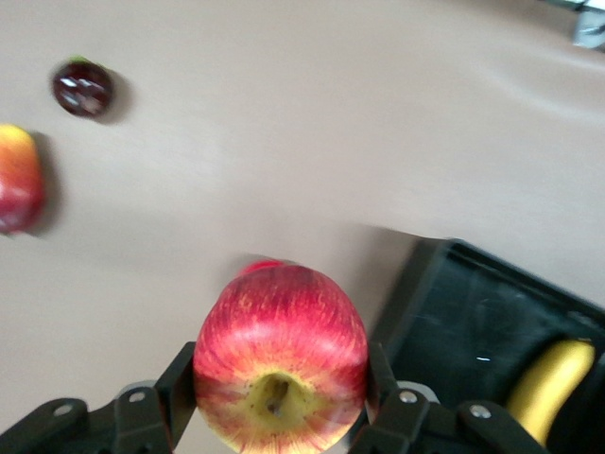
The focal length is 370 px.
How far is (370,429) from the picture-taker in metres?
0.090

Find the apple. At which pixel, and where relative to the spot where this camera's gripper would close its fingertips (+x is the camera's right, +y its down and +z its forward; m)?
(281,357), offset (0.002, -0.019, -0.039)

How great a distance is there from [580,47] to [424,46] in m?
0.186

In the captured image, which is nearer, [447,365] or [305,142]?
[305,142]

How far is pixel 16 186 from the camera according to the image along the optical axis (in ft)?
1.281

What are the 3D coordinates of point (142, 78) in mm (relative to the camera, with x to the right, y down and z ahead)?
(-192, -180, 429)

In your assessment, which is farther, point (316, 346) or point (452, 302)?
point (452, 302)

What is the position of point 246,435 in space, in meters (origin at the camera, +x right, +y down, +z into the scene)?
(-0.021, 0.073, 0.129)

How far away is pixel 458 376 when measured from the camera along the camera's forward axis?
473 millimetres

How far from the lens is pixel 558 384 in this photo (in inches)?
17.04

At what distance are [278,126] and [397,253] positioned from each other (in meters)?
0.213

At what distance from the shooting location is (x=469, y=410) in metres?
0.104

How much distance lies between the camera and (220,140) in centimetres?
43.7

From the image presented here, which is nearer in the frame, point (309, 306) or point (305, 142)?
point (309, 306)

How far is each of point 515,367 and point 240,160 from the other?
440 mm

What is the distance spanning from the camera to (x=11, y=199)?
390 millimetres

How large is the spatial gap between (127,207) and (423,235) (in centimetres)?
36.6

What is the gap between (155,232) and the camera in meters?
0.448
